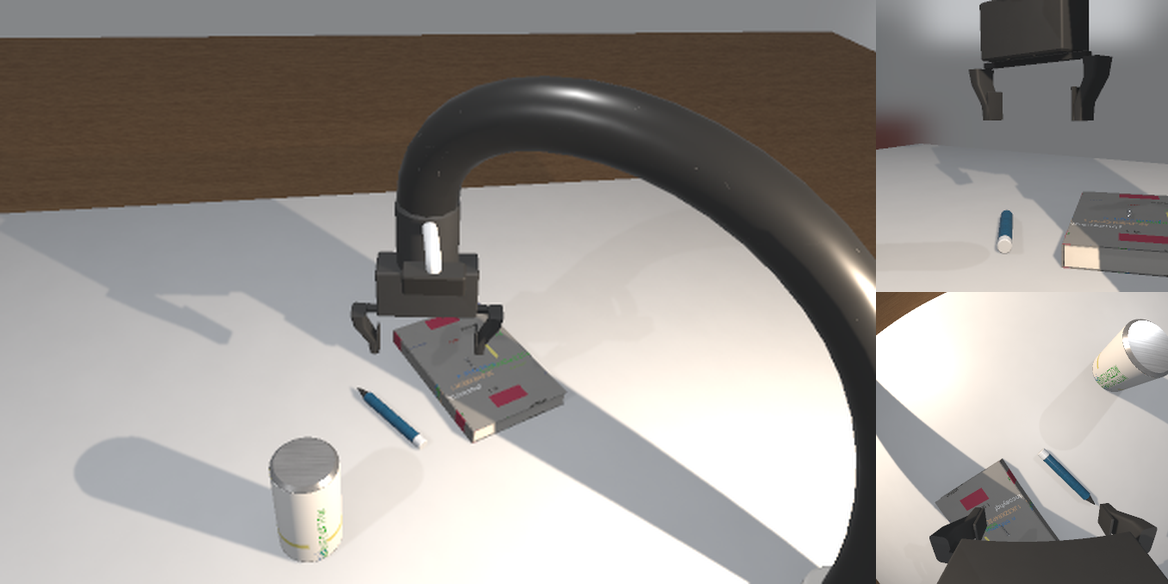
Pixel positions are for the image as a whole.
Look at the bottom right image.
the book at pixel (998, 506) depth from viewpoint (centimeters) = 26.9
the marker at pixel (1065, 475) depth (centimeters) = 26.2
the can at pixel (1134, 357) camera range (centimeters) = 13.7
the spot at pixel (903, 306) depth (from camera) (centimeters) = 117.1
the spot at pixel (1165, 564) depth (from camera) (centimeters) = 27.2
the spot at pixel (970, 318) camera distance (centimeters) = 26.7
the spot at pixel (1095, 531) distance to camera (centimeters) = 28.1
